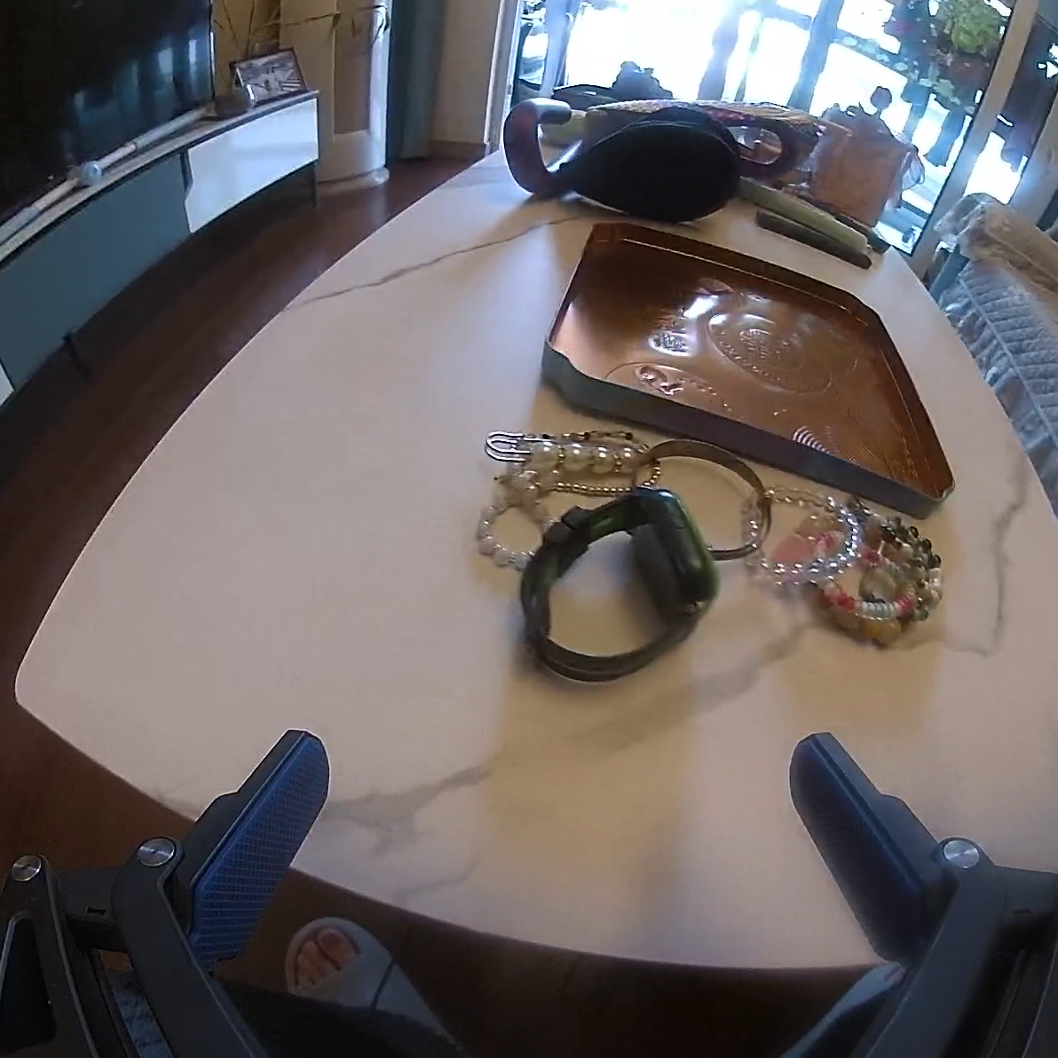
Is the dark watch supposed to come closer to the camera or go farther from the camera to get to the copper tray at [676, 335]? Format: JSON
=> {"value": "farther"}
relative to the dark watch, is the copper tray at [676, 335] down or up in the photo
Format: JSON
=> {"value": "up"}
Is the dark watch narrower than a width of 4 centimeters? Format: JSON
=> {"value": false}
